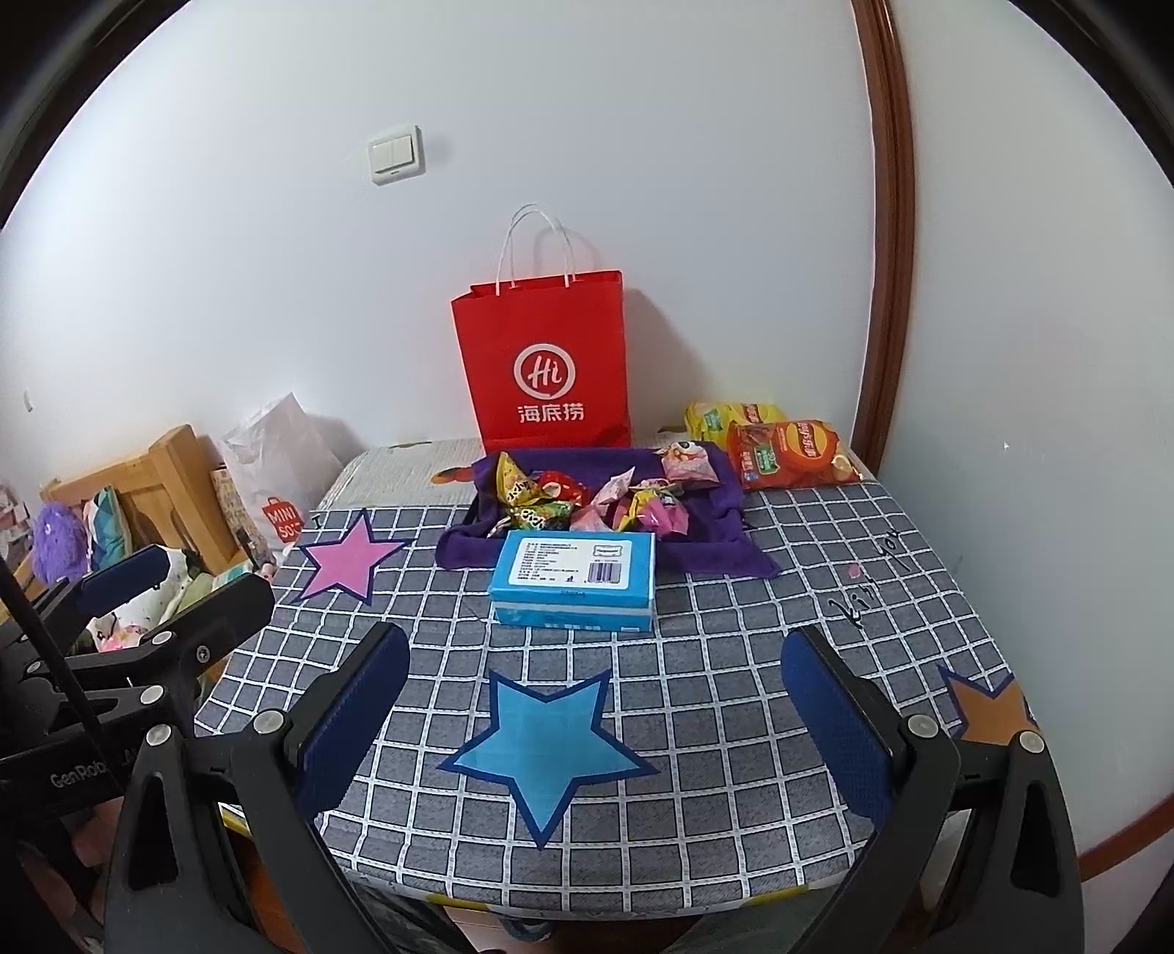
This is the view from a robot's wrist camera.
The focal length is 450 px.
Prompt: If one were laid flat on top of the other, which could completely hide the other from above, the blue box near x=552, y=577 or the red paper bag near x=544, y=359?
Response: the red paper bag

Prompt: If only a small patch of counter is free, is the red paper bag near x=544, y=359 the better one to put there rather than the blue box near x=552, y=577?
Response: no

